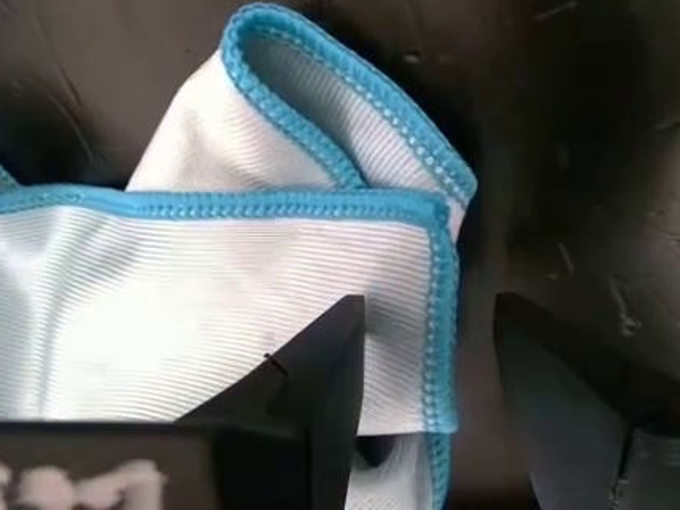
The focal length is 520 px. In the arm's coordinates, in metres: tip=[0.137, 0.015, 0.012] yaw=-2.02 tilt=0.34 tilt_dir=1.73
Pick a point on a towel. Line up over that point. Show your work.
Towel: pixel (78, 302)
Spot straight below the gripper: (428, 314)
Offset right in the image ≈ -0.094 m
Offset up in the image ≈ -0.017 m (measured in the arm's xy plane; from this camera angle, the point appears above the landing spot)
Image right, in the arm's axes = (cos(yaw), sin(yaw)) = (cos(-2.02), sin(-2.02)) = (-0.434, -0.901)
Image up, in the arm's axes = (-sin(yaw), cos(yaw)) = (0.901, -0.434)
Move = offset right * image right + offset up * image up = -0.094 * (-0.434, -0.901) + (-0.017) * (0.901, -0.434) = (0.025, 0.092) m
New position = tip + move = (0.137, 0.015) + (0.025, 0.092) = (0.162, 0.107) m
Length of the move = sqrt(0.025^2 + 0.092^2) = 0.095 m
Already lined up (within 0.02 m)? 0.095 >= 0.02, so no
